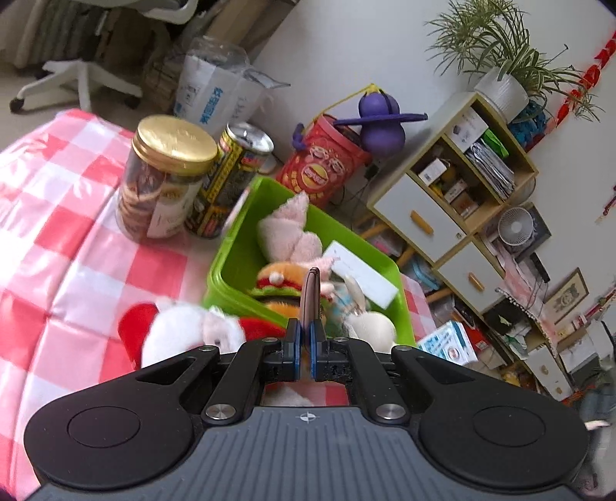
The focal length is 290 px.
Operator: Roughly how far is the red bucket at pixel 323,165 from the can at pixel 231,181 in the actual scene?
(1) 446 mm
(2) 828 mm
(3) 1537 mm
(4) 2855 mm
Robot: (2) 828 mm
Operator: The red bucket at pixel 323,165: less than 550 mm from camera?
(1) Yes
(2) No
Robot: (2) No
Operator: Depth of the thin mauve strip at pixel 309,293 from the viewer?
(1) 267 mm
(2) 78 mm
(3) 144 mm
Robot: (3) 144 mm
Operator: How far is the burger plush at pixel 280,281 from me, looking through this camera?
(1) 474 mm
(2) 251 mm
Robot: (2) 251 mm
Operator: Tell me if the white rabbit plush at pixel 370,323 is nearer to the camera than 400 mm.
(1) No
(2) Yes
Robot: (2) Yes
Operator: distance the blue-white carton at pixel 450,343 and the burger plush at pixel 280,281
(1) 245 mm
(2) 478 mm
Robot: (1) 245 mm
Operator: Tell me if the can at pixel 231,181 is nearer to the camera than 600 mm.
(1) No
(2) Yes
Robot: (2) Yes
